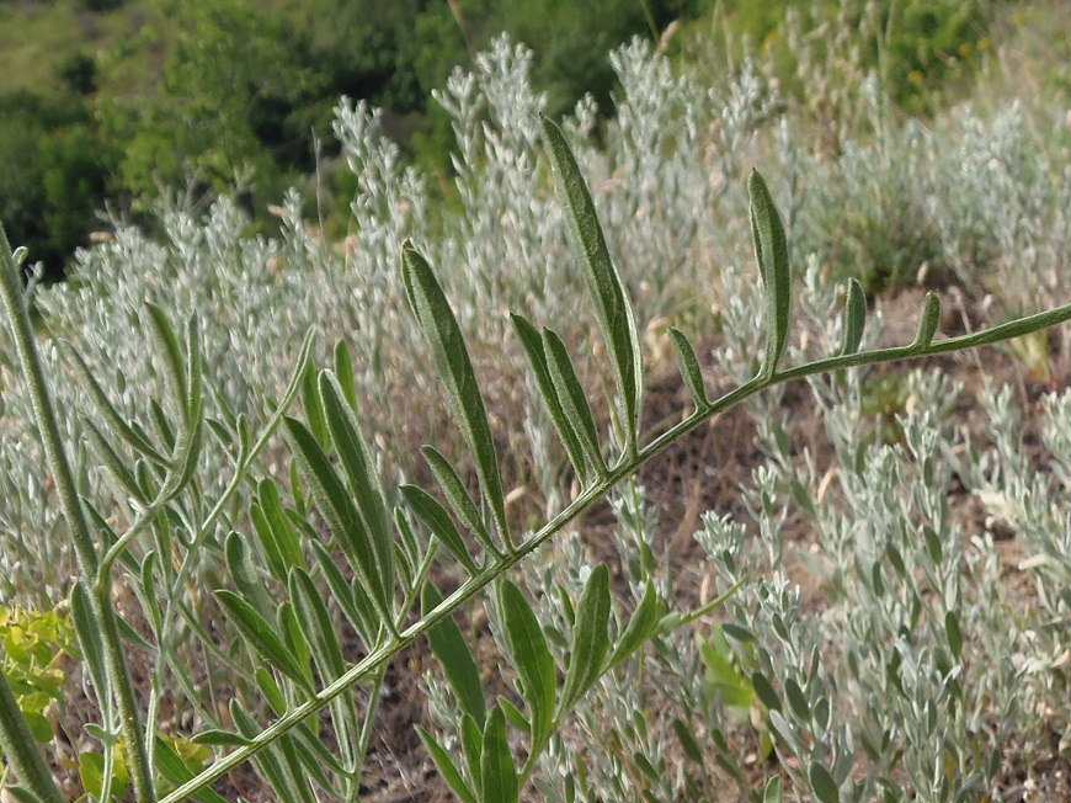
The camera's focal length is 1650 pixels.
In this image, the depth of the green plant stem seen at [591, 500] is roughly 0.209 m.
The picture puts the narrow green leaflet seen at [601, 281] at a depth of 0.206 m.
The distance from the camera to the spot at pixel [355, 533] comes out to 0.219 m.
